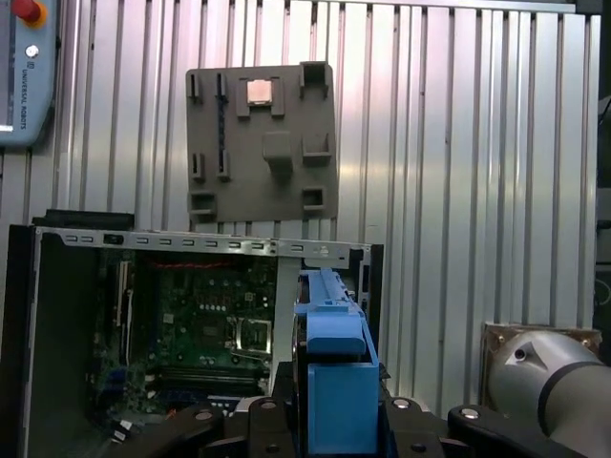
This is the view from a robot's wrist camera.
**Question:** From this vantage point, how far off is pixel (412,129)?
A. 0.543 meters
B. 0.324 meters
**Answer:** A

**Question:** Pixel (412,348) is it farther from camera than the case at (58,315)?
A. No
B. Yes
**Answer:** B

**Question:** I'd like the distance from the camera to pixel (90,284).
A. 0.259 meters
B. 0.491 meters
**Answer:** B

